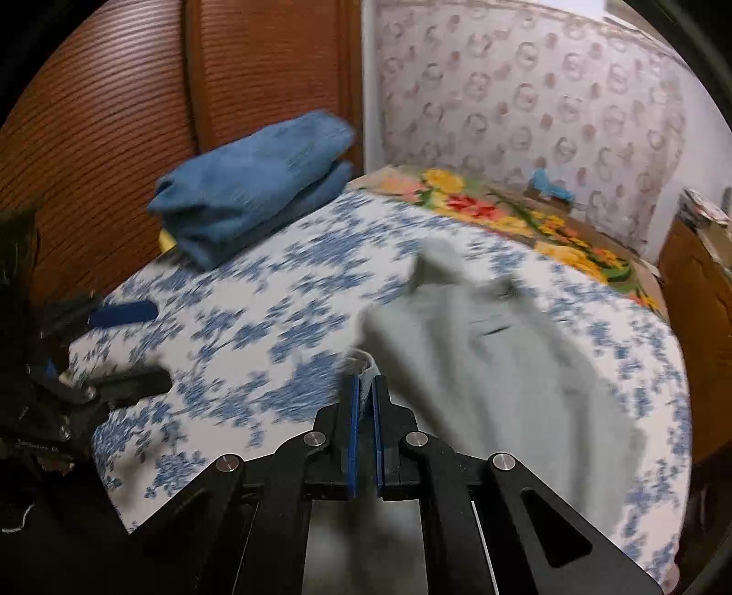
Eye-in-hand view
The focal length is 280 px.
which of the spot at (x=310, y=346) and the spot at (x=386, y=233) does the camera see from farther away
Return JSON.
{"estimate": "spot at (x=386, y=233)"}
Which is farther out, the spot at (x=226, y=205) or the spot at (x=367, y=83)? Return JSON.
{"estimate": "spot at (x=367, y=83)"}
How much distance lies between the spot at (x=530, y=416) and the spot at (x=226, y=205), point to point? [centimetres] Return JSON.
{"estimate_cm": 35}
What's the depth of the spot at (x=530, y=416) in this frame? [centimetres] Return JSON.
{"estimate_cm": 16}
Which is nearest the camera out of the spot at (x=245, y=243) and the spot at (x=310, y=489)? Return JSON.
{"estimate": "spot at (x=310, y=489)"}
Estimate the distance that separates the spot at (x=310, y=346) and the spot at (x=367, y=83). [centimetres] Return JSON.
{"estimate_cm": 230}
